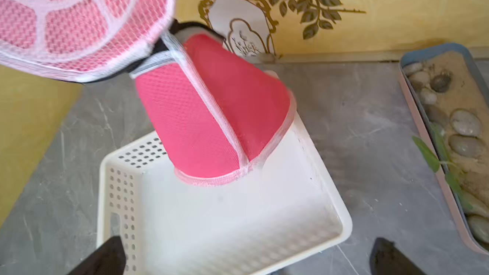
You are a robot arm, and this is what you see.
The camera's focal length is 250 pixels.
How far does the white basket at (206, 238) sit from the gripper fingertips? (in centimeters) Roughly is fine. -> 34
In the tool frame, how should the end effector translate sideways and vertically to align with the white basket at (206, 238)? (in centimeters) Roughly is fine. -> left 6 / down 26
